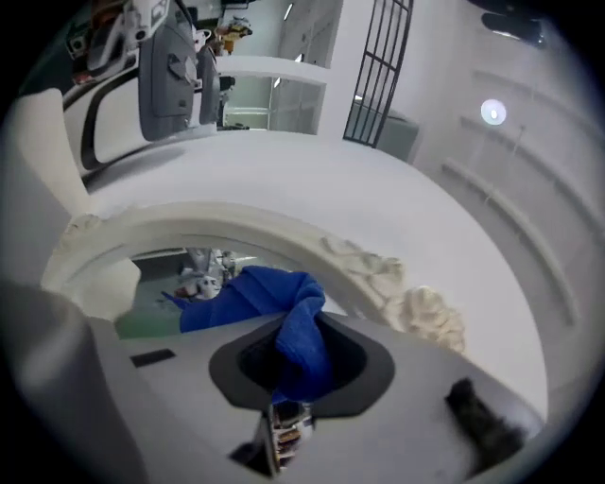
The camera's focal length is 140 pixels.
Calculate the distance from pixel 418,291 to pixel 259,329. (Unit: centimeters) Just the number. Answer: 16.7
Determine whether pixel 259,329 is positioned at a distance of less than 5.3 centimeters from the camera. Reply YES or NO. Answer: NO
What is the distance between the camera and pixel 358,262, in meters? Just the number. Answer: 0.163
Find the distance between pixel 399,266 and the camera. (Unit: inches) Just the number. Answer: 5.9
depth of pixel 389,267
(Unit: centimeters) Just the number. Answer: 15.4
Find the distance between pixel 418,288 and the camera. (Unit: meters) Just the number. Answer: 0.136
